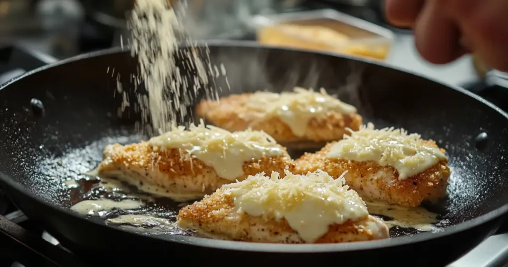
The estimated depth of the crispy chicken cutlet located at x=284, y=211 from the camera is 0.494 m.
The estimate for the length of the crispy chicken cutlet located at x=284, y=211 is 0.135 m.
